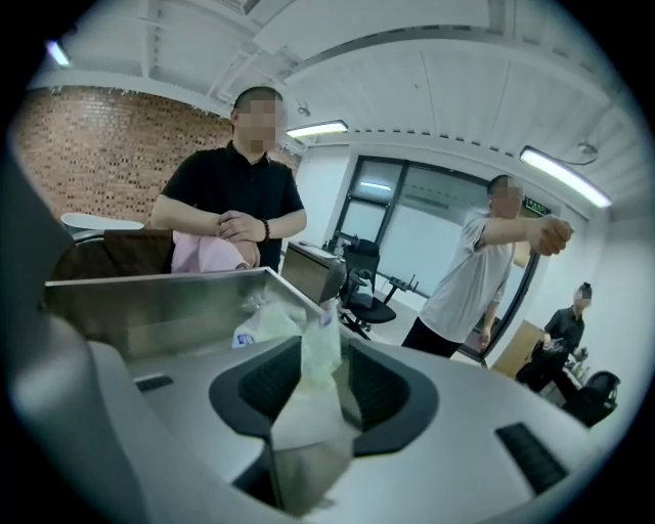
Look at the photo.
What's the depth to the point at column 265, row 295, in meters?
Roughly 0.267 m from the viewpoint.

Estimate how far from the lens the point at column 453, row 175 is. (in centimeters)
Estimated at 187.5 cm.

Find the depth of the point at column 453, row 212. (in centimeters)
Roughly 195.3 cm.

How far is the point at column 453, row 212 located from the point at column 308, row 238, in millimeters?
About 2698 mm, straight-line.

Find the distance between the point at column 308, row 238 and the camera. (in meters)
Depth: 3.214 m.

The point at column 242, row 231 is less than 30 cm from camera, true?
No

